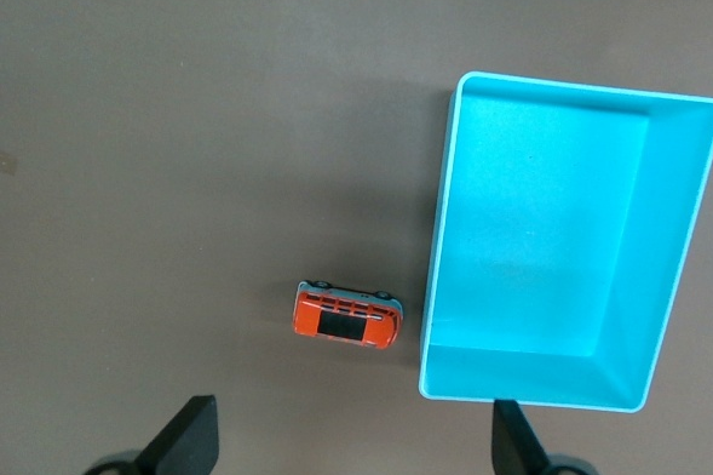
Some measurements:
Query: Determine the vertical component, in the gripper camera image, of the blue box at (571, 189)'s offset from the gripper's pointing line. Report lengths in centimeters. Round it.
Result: 7 centimetres up
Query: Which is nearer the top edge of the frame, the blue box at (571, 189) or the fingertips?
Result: the blue box at (571, 189)
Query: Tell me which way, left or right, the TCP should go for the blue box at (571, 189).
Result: right
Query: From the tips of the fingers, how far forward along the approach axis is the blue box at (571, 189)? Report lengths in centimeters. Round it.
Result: ~37 centimetres
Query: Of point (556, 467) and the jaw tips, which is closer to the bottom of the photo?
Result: point (556, 467)
